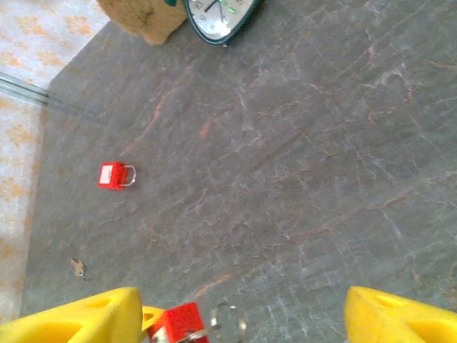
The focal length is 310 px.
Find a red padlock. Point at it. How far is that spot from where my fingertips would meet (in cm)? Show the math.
Where the fingertips would meet: pixel (243, 302), depth: about 9.3 cm
Red padlock: pixel (113, 177), depth: about 44.5 cm
Forward = object depth - fingertip depth = 44.5 - 9.3 = 35.2 cm
Right of the fingertips: about -18.6 cm
Down from the fingertips: about -4.6 cm
Total distance = sqrt(forward^2 + right^2 + down^2) = sqrt(35.2^2 + (-18.6)^2 + (-4.6)^2) = 40.1 cm
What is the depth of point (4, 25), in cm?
61.9
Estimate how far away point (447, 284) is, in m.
0.193
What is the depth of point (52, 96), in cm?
75.3
